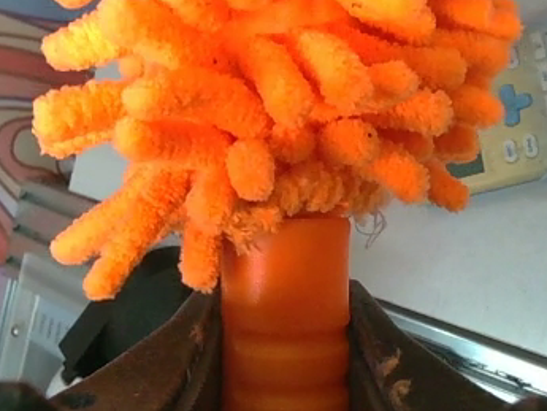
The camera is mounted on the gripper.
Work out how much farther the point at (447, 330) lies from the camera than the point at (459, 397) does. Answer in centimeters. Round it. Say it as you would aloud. Twenty-six centimetres
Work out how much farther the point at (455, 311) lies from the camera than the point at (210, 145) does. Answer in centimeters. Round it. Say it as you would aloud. Twenty-three centimetres
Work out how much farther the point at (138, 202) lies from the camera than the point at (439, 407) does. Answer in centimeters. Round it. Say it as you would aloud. Three centimetres
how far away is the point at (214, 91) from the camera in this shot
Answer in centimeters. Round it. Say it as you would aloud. Ten centimetres
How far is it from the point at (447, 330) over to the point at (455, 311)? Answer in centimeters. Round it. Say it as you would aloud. One centimetre
